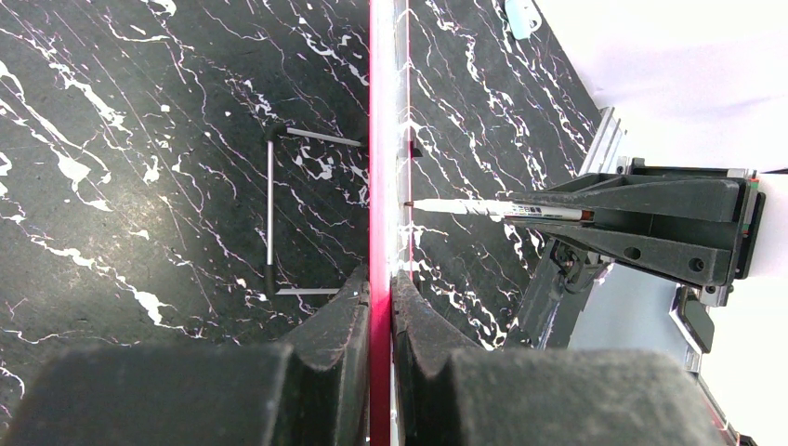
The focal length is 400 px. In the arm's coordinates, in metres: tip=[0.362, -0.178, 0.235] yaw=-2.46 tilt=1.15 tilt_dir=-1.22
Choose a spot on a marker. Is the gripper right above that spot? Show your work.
Marker: pixel (491, 208)
Where the gripper would land: (224, 283)
Gap right in the picture ~ 0.130 m
Gap up in the picture ~ 0.049 m
Picture right, in the arm's axes = (cos(yaw), sin(yaw)) = (cos(-2.46), sin(-2.46)) = (-0.777, -0.630)
Picture up, in the arm's axes = (-sin(yaw), cos(yaw)) = (0.630, -0.777)
Move = gap right * picture right + gap up * picture up = 0.130 * (-0.777, -0.630) + 0.049 * (0.630, -0.777) = (-0.070, -0.120) m
New position = tip + move = (0.362, -0.178) + (-0.070, -0.120) = (0.292, -0.298) m
Length of the move = sqrt((-0.070)**2 + (-0.120)**2) = 0.139 m
Lined up (within 0.02 m)? 0.139 >= 0.02, so no
